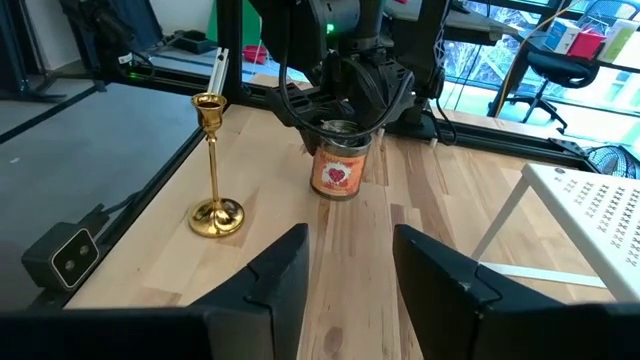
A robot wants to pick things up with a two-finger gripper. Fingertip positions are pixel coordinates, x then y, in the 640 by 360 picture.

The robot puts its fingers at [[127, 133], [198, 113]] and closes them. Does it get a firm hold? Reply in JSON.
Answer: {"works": false, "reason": "slips"}

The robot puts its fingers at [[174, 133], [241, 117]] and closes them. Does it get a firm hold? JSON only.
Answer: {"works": true}

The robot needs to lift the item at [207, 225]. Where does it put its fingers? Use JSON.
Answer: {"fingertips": [[192, 119], [230, 132]]}

